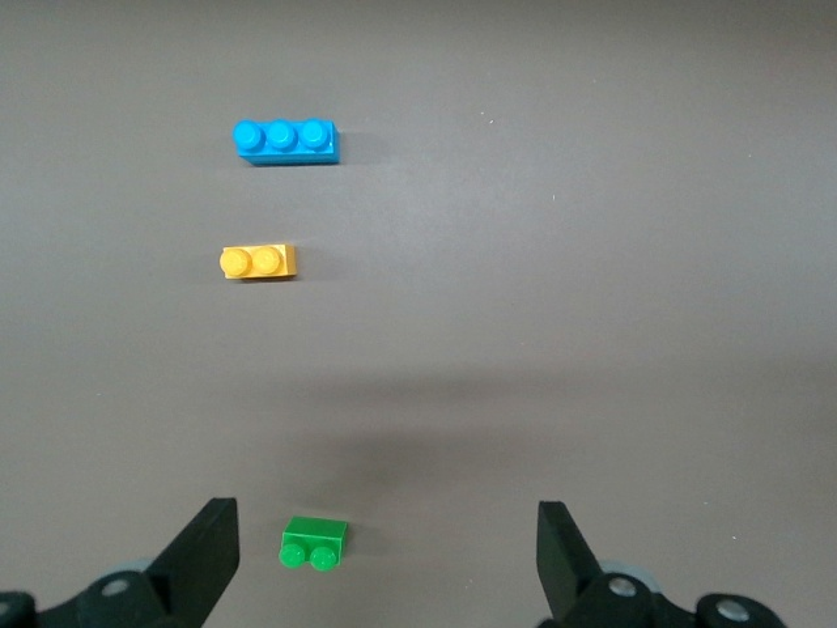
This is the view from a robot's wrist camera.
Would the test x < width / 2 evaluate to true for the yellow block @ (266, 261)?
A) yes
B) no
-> A)
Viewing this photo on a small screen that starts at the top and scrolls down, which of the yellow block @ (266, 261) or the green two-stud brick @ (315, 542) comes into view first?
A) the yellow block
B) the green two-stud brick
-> A)
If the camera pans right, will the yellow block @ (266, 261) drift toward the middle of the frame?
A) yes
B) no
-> B)
